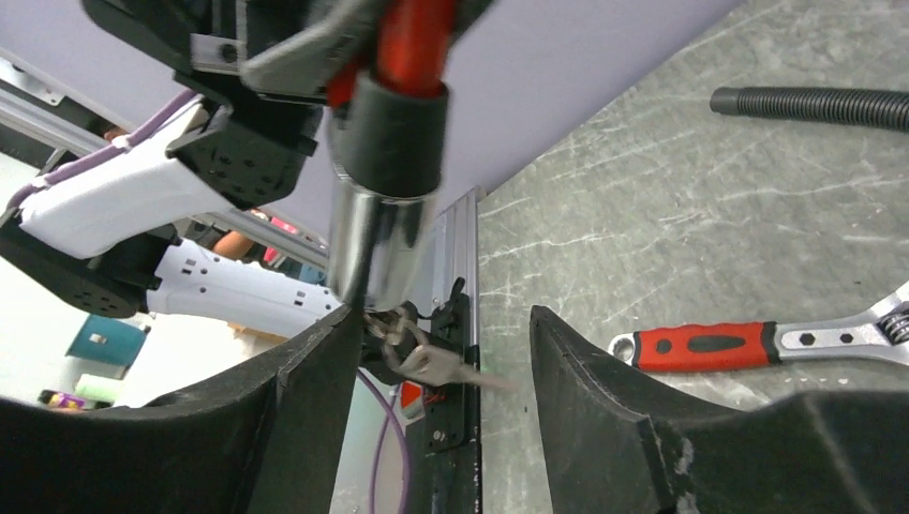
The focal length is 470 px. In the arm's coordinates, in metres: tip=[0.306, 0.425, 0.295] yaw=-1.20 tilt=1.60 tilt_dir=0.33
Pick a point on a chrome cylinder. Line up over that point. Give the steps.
Chrome cylinder: pixel (375, 246)
Spot straight below the gripper: (775, 493)
Offset right in the picture ≈ 0.019 m (measured parallel to the ground, though from here the point appears left of the landing spot)
Offset up in the picture ≈ -0.011 m (measured parallel to the ground, though from here the point appears above the landing spot)
Picture right, in the arm's axes = (cos(yaw), sin(yaw)) = (cos(-1.20), sin(-1.20)) = (0.362, -0.932)
Picture up, in the arm's axes = (-sin(yaw), cos(yaw)) = (0.932, 0.362)
Move = offset right · picture right + offset up · picture up = 0.019 · (0.362, -0.932) + (-0.011) · (0.932, 0.362) = (-0.003, -0.022) m
New position = tip + move = (0.306, 0.425) + (-0.003, -0.022) = (0.303, 0.403) m
Length of the move = √((-0.003)² + (-0.022)²) = 0.022 m
Lined up before moving (within 0.02 m)? 0.022 ≥ 0.02, so no
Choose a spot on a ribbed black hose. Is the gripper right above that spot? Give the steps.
Ribbed black hose: pixel (815, 104)
Spot straight below the gripper: (775, 493)
Offset right in the picture ≈ 0.150 m
Offset up in the picture ≈ 0.248 m
Picture right, in the arm's axes = (cos(yaw), sin(yaw)) = (cos(-1.20), sin(-1.20)) = (0.362, -0.932)
Picture up, in the arm's axes = (-sin(yaw), cos(yaw)) = (0.932, 0.362)
Move = offset right · picture right + offset up · picture up = 0.150 · (0.362, -0.932) + 0.248 · (0.932, 0.362) = (0.285, -0.050) m
New position = tip + move = (0.306, 0.425) + (0.285, -0.050) = (0.591, 0.375) m
Length of the move = √(0.285² + (-0.050)²) = 0.289 m
Lined up (within 0.02 m)? 0.289 ≥ 0.02, so no
